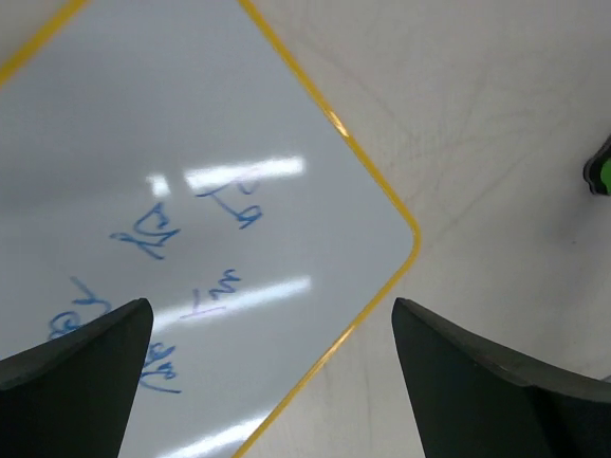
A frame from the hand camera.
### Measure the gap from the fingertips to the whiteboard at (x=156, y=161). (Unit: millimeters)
~145mm

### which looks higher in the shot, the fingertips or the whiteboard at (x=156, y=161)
the whiteboard at (x=156, y=161)

